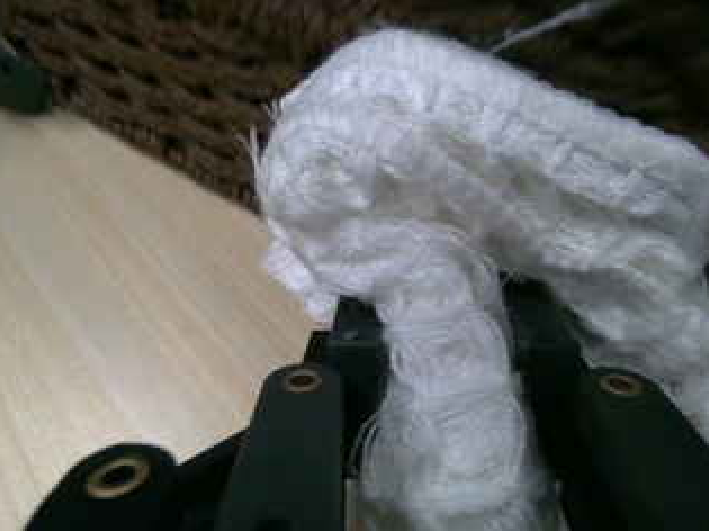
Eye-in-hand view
Find the depth of the point at (347, 210). Round it. Spell it out.
three inches

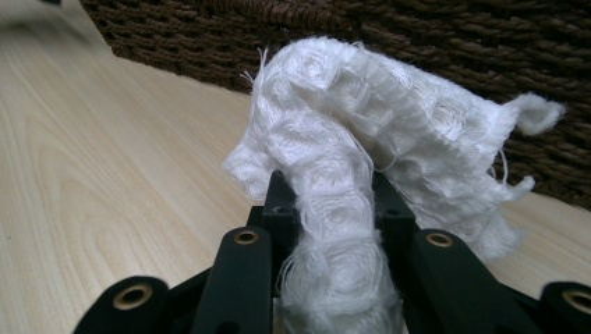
Find the depth of the point at (287, 107). Round it. Spell it out.
four inches

